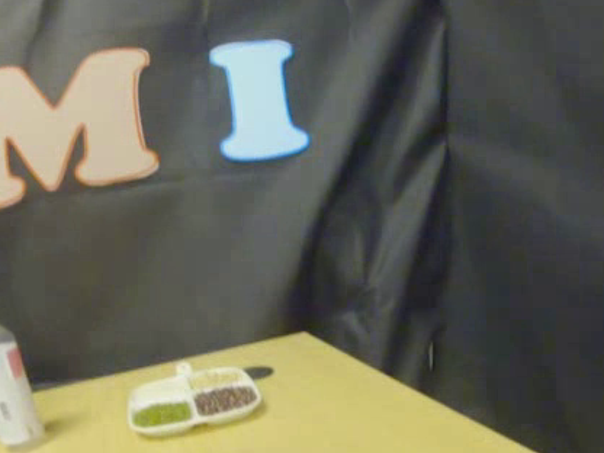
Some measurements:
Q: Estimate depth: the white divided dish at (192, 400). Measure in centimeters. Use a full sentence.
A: The white divided dish at (192, 400) lies at roughly 50.1 cm from the camera.
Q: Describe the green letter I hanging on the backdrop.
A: The letter I is not green; it is light blue with a brighter blue outline.
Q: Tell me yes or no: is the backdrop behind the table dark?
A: Yes, the backdrop behind the table is dark.
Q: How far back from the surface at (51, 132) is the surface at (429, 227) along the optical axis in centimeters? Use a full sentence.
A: Depth-wise, the surface at (429, 227) exceeds the surface at (51, 132) by 21.5 cm.
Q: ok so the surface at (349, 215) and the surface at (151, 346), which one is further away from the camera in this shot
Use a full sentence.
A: Measured from the camera, the farther of the surface at (349, 215) and the surface at (151, 346) is the surface at (349, 215).
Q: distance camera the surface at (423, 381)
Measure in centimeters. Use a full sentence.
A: In camera coordinates, the surface at (423, 381) has a depth of 99.9 cm.
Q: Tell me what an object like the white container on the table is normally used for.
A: It is normally used for holding different foods or small items apart from each other.
